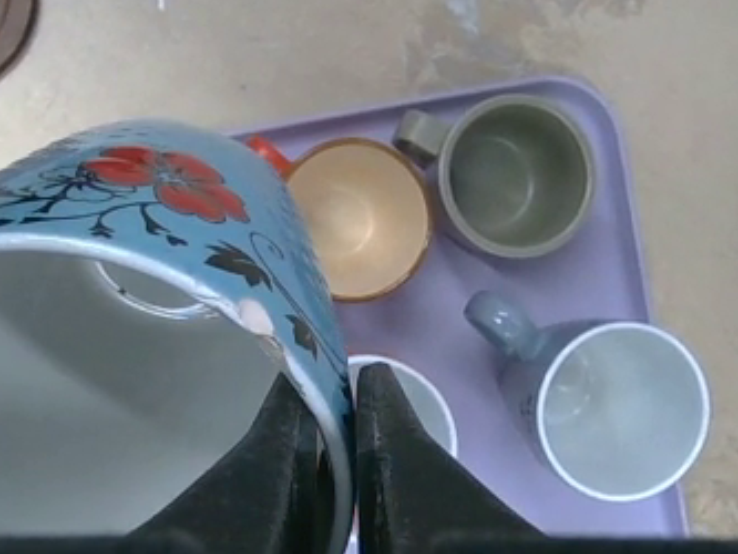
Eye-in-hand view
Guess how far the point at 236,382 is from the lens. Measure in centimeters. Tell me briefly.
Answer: Estimated at 19.0 centimetres.
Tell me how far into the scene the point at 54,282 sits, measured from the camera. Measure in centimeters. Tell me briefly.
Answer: I'd estimate 17.8 centimetres.
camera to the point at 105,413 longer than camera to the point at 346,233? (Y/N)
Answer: N.
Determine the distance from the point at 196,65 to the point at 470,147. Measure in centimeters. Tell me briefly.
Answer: That's roughly 12.9 centimetres.
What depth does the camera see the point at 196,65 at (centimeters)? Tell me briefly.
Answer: 39.1 centimetres or so.
